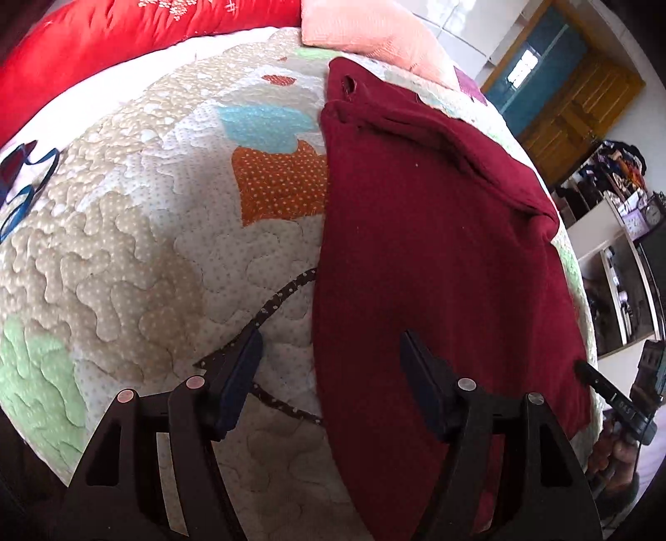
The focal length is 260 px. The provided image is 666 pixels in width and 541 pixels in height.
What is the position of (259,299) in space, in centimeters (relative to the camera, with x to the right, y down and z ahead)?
(-3.4, 1.3, 12.4)

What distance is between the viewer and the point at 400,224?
16.8cm

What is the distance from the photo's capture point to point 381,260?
150 millimetres

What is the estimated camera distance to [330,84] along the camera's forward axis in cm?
24.1

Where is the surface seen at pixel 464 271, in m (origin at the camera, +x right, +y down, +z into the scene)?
(0.099, -0.001, 0.170)

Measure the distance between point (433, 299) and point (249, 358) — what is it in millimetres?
111

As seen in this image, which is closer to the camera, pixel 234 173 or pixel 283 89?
pixel 234 173

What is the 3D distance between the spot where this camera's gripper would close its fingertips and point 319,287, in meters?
0.03

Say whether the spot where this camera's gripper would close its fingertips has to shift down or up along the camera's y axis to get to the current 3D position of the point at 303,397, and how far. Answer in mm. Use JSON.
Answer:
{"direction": "down", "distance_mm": 24}

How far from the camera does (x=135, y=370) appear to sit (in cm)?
8.4

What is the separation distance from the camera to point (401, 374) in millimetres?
121

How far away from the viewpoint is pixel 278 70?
266 mm

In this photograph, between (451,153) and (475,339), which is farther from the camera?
(451,153)

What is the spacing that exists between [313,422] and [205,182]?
0.15m

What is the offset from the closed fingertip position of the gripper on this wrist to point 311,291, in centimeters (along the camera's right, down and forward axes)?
(-0.9, -2.5, 0.4)

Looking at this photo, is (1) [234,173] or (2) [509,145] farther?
(2) [509,145]

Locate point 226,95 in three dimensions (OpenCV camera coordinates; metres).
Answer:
(-0.105, -0.180, 0.201)

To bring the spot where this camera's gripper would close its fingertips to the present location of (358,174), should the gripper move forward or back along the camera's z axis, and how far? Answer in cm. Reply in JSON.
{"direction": "forward", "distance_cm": 4.9}

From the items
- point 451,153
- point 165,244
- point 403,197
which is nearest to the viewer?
point 165,244

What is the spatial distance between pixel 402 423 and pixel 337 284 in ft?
0.27

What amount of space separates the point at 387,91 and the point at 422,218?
0.640 feet

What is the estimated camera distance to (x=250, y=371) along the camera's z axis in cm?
9.3

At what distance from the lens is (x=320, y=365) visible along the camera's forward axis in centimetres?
11.7

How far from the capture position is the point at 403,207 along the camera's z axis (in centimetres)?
17.7

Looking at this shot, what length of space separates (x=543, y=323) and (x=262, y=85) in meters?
0.38

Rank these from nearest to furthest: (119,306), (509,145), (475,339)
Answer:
(119,306), (475,339), (509,145)

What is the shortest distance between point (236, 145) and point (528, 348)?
10.79 inches
